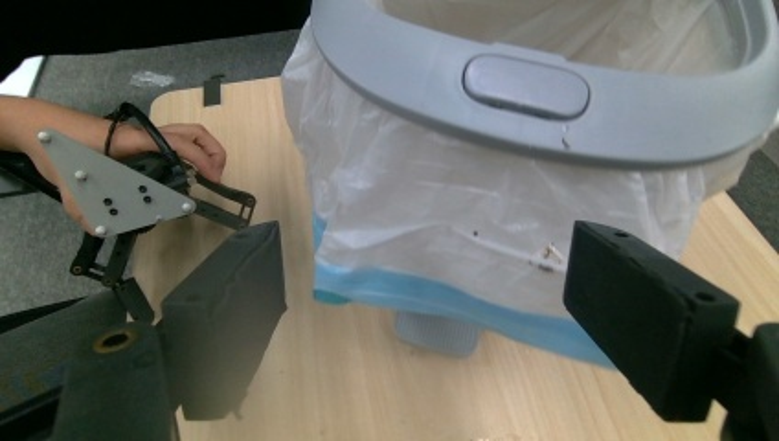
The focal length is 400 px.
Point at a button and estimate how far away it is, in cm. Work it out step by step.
Location: (526, 85)
Edge pixels: (466, 72), (587, 101)
Apparent size = sqrt((587 - 466)**2 + (101 - 72)**2) = 124 px
Actual size ~ 4.0 cm
Depth = focal length * actual size / apparent size = 400 * 4.0 / 124 = 12.9 cm
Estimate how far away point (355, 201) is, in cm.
16.5
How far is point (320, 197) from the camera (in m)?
0.189
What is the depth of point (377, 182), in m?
0.158
